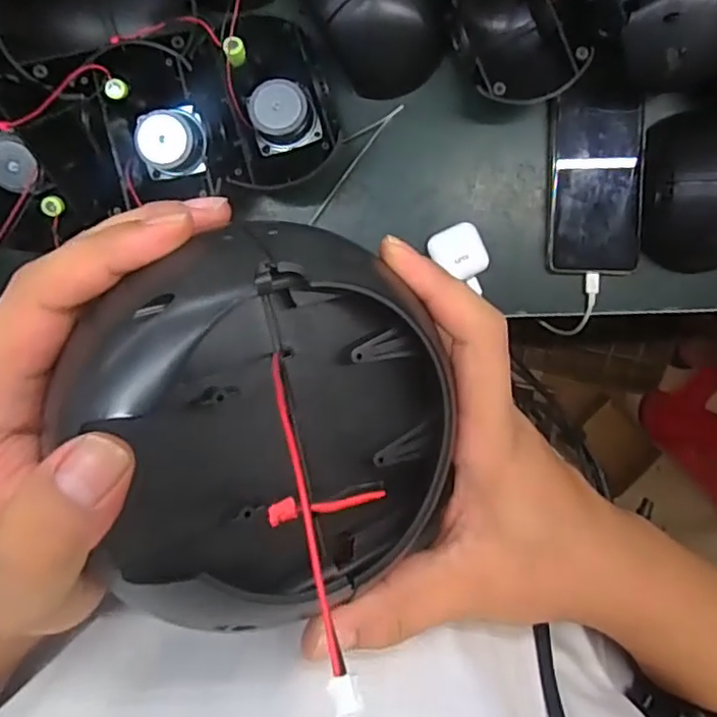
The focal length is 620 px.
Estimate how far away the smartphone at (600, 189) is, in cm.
52.4
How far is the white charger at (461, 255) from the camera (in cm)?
52.0
